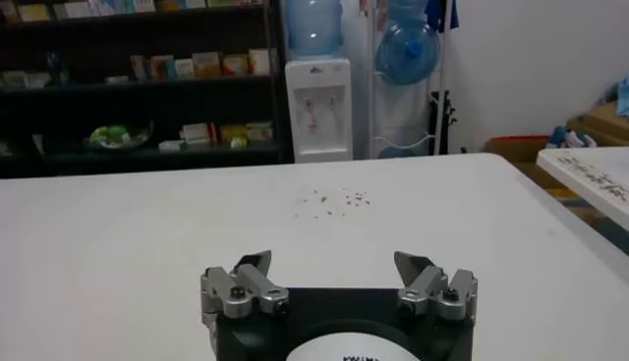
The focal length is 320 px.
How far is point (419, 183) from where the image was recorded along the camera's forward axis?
0.532 metres

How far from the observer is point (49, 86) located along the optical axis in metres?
1.738

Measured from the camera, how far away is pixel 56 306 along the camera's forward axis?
34.4cm

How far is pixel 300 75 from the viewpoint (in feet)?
4.760

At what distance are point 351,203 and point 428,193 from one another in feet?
0.401

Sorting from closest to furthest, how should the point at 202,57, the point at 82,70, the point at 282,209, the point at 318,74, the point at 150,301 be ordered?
1. the point at 150,301
2. the point at 282,209
3. the point at 318,74
4. the point at 202,57
5. the point at 82,70

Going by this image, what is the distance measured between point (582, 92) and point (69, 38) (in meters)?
2.905

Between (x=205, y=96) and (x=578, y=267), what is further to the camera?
(x=205, y=96)

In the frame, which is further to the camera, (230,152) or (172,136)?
(172,136)

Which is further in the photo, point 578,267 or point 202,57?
point 202,57

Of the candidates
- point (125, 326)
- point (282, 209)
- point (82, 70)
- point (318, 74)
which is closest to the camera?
point (125, 326)

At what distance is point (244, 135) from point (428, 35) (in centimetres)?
108.8

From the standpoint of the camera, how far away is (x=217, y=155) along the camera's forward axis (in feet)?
5.698

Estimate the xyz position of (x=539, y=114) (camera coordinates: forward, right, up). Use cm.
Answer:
(186.8, 129.3, 39.6)

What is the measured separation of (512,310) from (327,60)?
1378 millimetres

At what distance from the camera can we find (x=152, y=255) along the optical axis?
414mm

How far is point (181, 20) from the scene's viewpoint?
5.654ft

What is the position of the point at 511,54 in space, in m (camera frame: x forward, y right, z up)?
(1.729, 1.047, 0.691)

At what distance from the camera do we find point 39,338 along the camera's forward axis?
30.8 centimetres

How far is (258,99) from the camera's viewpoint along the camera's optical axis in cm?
187.7

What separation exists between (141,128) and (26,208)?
5.063 feet

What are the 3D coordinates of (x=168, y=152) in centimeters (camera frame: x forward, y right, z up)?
(175.6, -82.0, 16.1)

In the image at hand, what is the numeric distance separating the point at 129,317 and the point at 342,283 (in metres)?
0.221
